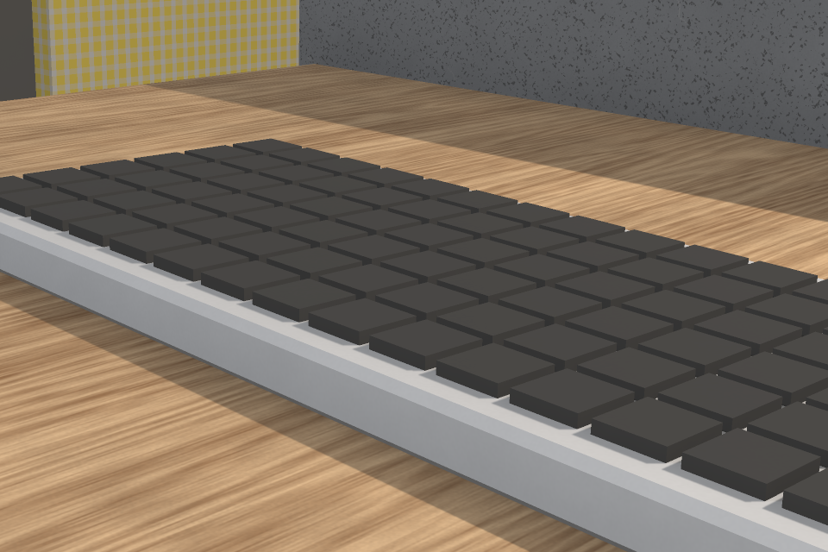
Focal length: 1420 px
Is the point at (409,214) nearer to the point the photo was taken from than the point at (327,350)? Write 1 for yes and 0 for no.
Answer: 0
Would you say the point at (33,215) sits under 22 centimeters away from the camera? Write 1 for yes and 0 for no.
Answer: 0
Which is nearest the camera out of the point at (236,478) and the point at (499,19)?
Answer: the point at (236,478)
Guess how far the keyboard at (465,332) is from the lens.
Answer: about 29.2 centimeters
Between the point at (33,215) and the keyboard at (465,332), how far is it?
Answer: about 14.1 centimeters
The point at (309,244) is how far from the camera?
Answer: about 34.9 centimeters
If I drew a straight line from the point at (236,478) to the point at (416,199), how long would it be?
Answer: about 15.6 centimeters
